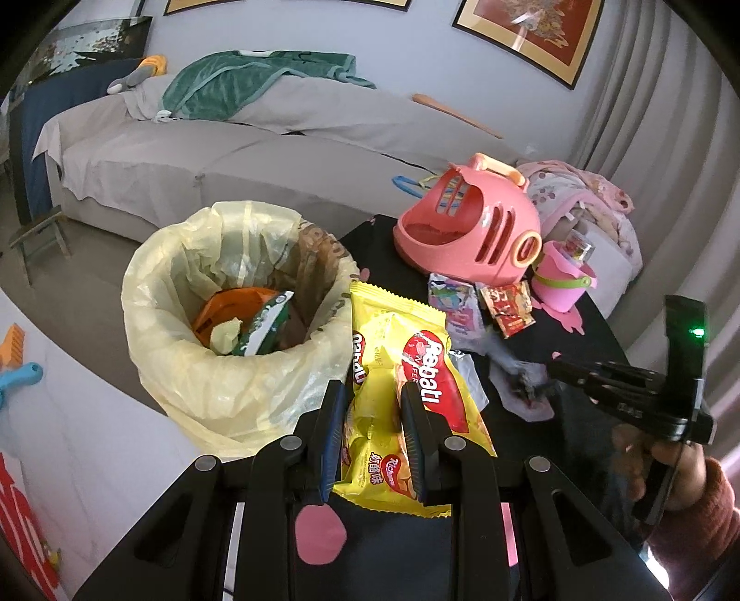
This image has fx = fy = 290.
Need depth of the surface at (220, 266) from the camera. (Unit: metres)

About 0.300 metres

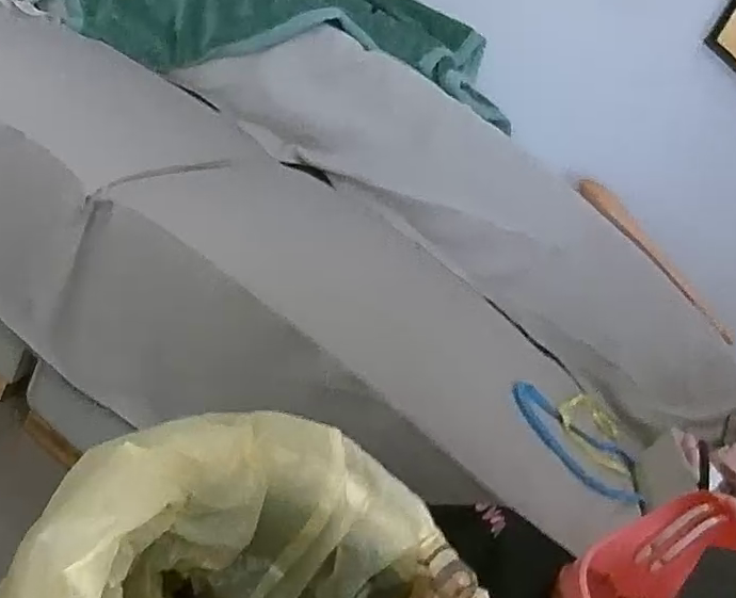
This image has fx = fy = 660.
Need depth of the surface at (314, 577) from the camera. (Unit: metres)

About 0.294 metres

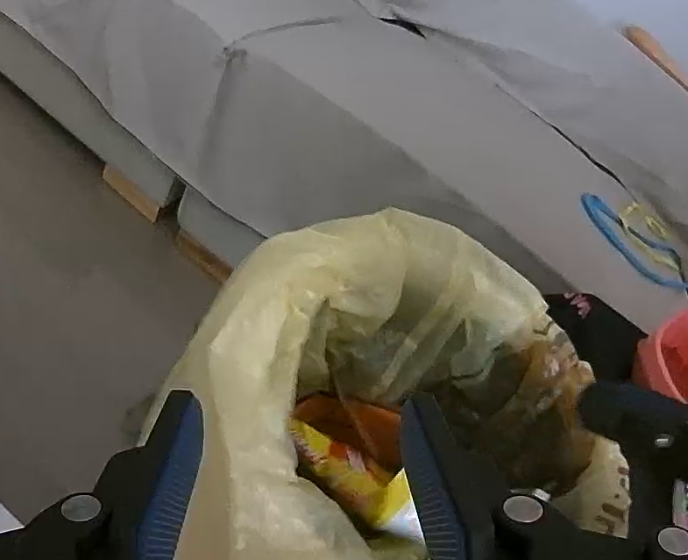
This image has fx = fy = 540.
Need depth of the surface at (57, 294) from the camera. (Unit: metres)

About 0.751 metres

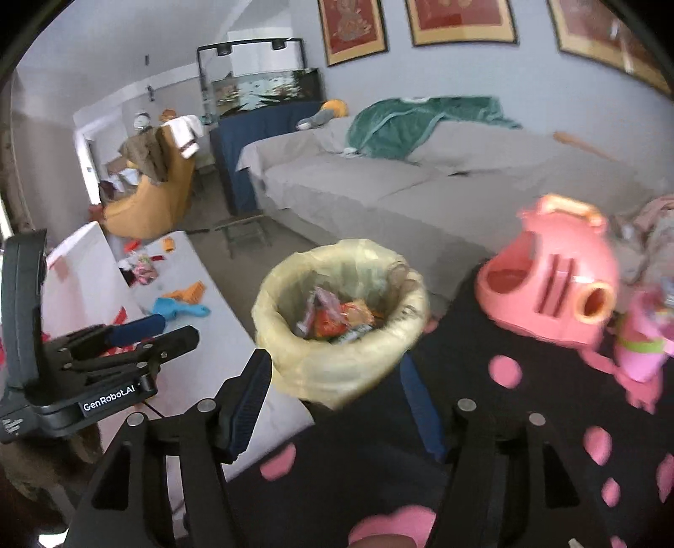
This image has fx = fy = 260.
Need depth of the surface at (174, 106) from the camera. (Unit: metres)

About 3.509 metres

